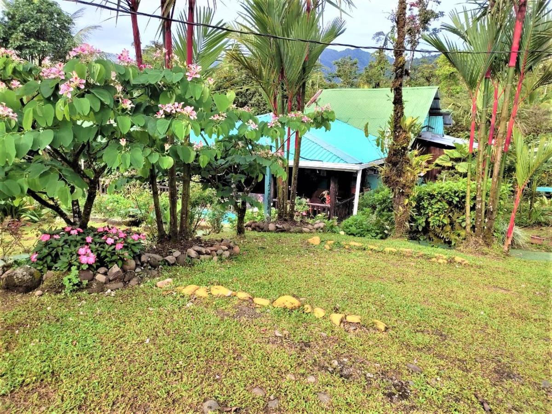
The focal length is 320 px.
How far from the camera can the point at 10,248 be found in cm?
419

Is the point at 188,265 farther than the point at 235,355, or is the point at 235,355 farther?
the point at 188,265

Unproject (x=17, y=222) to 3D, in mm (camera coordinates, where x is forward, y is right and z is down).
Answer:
(3744, -3005, 185)

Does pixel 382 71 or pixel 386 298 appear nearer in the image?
pixel 386 298

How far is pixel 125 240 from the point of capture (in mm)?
3330

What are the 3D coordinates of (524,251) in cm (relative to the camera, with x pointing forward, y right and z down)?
(609, 469, 84)

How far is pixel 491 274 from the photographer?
4176mm

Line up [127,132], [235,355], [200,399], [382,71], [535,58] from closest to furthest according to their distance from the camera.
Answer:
[200,399] < [235,355] < [127,132] < [535,58] < [382,71]

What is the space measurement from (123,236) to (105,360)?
1.54m

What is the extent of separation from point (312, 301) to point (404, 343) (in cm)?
87

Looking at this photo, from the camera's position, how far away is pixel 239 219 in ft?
17.3

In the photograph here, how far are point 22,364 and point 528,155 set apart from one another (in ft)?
20.7

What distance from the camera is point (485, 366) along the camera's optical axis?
2.23 meters

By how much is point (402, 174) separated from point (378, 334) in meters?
4.03

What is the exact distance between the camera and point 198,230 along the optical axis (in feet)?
23.0

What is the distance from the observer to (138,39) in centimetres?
339

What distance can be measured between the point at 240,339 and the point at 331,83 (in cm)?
2513

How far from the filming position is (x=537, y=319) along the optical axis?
297cm

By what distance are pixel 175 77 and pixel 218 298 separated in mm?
1911

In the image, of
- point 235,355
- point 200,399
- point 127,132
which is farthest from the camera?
point 127,132

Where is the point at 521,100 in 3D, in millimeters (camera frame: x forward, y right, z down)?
(4879, 3727, -1614)

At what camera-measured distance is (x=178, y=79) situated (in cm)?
252

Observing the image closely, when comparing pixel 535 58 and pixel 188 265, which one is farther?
pixel 535 58
